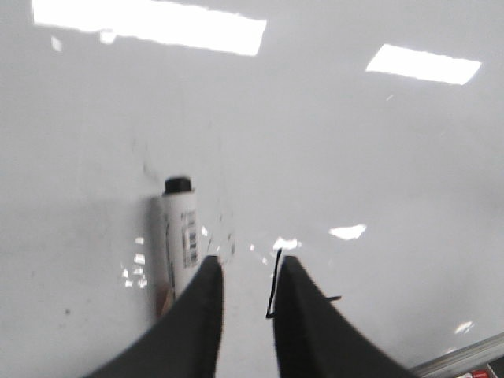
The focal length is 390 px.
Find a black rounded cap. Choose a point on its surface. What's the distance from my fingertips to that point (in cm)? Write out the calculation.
Where the fingertips would meet: pixel (251, 283), depth ≈ 11.6 cm
Black rounded cap: pixel (176, 184), depth ≈ 19.2 cm
Forward = object depth − fingertip depth = 19.2 − 11.6 = 7.6 cm
Right of the fingertips ≈ -3.7 cm
Down from the fingertips ≈ -2.7 cm
Distance = √(forward² + right² + down²) = √(7.6² + (-3.7)² + (-2.7)²) = 8.9 cm
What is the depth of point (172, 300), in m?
0.20
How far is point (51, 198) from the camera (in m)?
0.18
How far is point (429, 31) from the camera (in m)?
0.31
